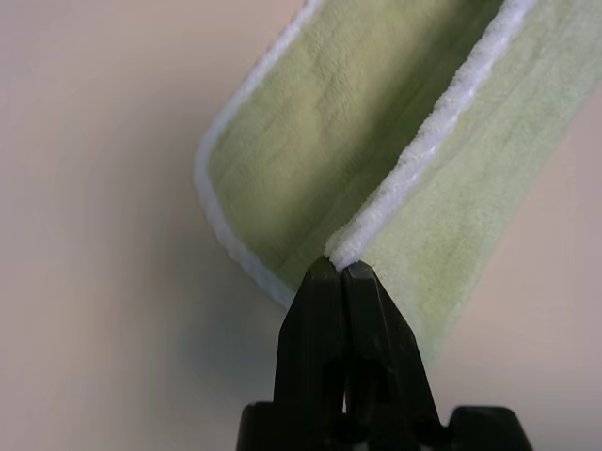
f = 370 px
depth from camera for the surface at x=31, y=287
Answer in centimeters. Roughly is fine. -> Around 17 cm.
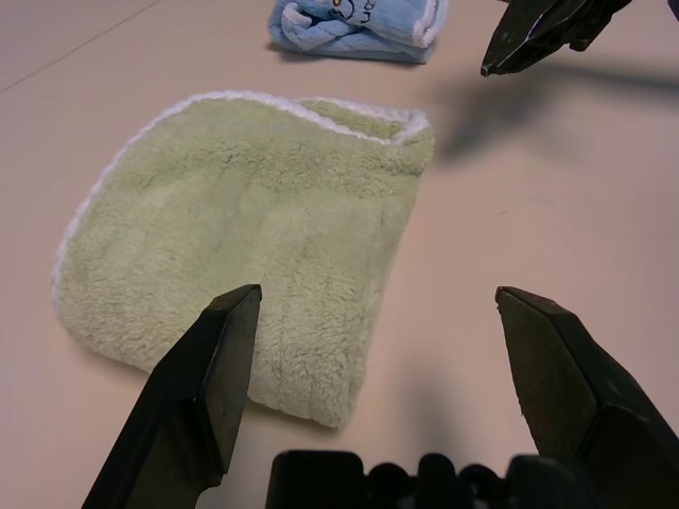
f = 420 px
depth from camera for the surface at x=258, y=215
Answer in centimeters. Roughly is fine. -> Around 18 cm.
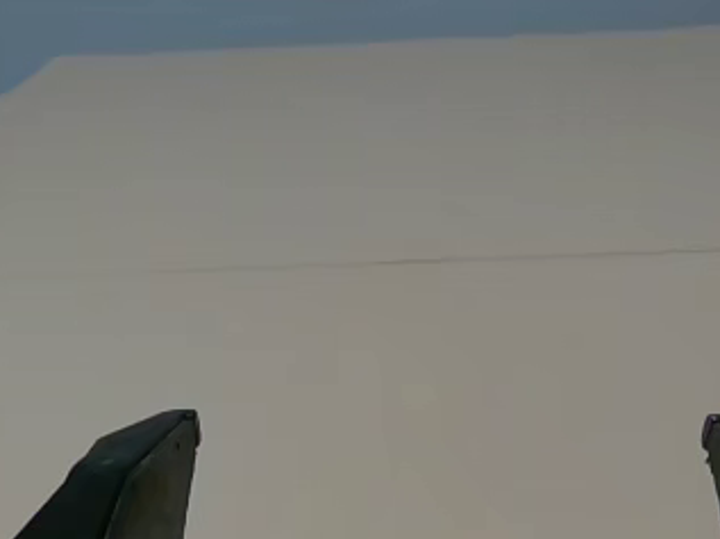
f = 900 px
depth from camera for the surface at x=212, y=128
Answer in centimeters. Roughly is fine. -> Around 63 cm.
